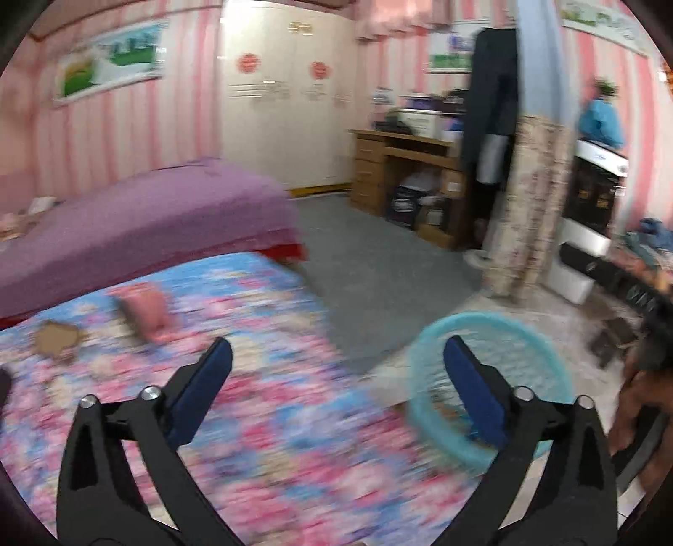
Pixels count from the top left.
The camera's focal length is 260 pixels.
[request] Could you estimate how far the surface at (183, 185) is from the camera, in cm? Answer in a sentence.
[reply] The estimated depth of the surface at (183, 185) from the camera is 115 cm.
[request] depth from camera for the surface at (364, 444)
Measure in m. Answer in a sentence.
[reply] The surface at (364, 444) is at a depth of 0.20 m.
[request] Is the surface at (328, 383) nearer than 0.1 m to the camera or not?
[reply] no
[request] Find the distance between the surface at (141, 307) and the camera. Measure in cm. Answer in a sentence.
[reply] The camera is separated from the surface at (141, 307) by 26 cm.
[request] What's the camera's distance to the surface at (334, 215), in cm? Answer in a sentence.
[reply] The range from the camera to the surface at (334, 215) is 216 cm.
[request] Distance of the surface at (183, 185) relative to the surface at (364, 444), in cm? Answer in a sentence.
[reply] From the surface at (364, 444) to the surface at (183, 185) it is 139 cm.
